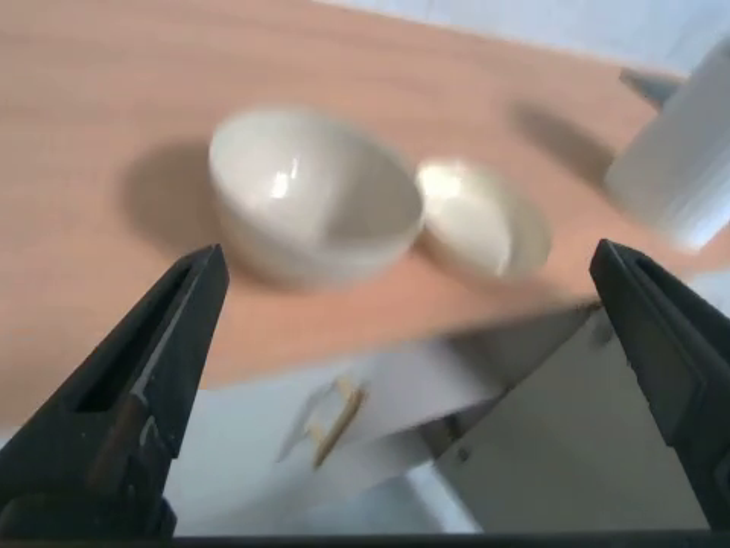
Determine whether the spot at column 388, row 113 is located at a distance greater than 100 cm from the camera. Reply YES or NO. NO
depth of the spot at column 125, row 251
Answer in centimetres. Number only. 29.4
Is the gap between the camera and the spot at column 376, row 95 smaller than 74 cm? Reply YES or NO. YES
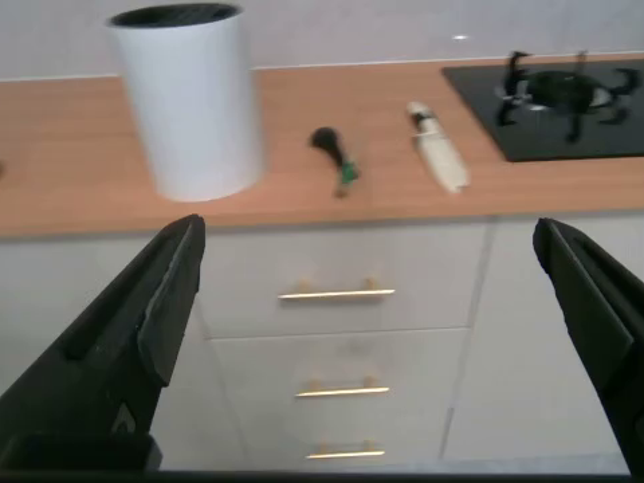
Determine whether the spot at column 584, row 34 is located at a distance greater than 60 cm from the camera. Reply YES or NO. YES
depth of the spot at column 324, row 128
Answer in centimetres. Number only. 58.3
Is the gap between the camera and the spot at column 388, row 234 smaller than 29 cm? Reply YES or NO. NO
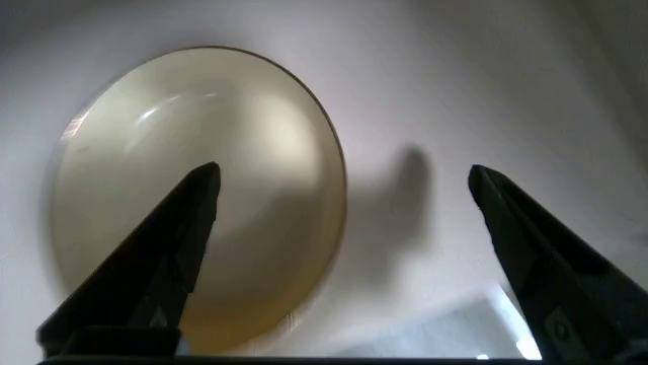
Determine whether the spot at column 629, row 33 is located at a distance greater than 8.5 cm from the camera. Reply YES or NO. YES
depth of the spot at column 614, row 107
Answer in centimetres. Number only. 16.0
Is the gap between the camera and the spot at column 421, row 311 smaller than 8 cm? Reply YES or NO. NO
